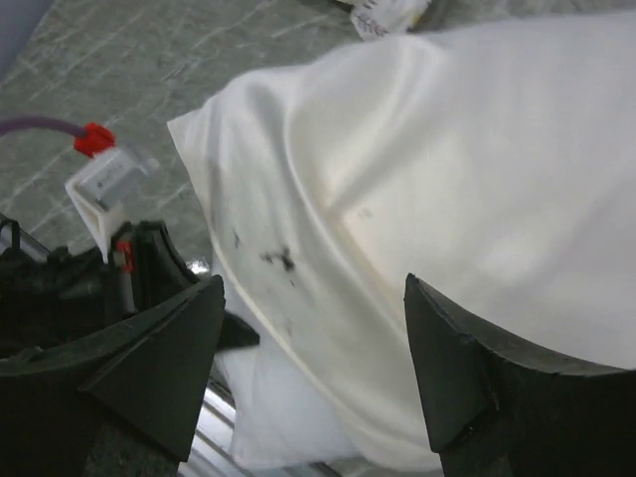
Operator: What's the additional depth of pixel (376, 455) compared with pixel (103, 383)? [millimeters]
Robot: Roughly 180 millimetres.
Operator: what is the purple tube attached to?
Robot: a red connector
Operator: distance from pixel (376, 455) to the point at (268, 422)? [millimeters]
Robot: Roughly 86 millimetres.
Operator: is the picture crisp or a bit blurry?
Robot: a bit blurry
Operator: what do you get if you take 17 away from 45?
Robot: 45 minus 17 is 28.
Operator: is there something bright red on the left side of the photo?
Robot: Yes, there's a small red piece on the left.
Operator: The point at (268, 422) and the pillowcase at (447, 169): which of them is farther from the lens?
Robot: The point at (268, 422).
